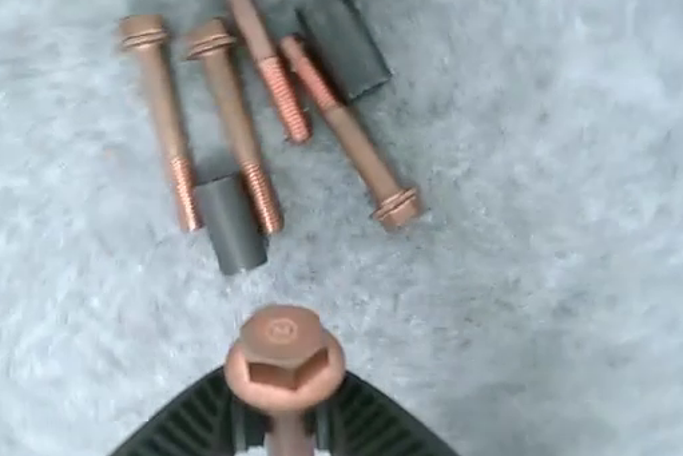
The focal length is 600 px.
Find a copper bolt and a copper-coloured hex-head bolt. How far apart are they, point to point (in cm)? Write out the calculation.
Copper bolt: pixel (207, 43), depth ≈ 19.7 cm
Copper-coloured hex-head bolt: pixel (285, 365), depth ≈ 11.1 cm
Gap across the image ≈ 9.6 cm
Depth gap = 19.7 - 11.1 = 8.6 cm
Distance = √(gap across the image² + depth gap²) = √(9.6² + 8.6²) = 12.9 cm
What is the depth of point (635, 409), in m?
0.226
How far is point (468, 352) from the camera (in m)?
0.228
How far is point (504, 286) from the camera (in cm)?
22.1
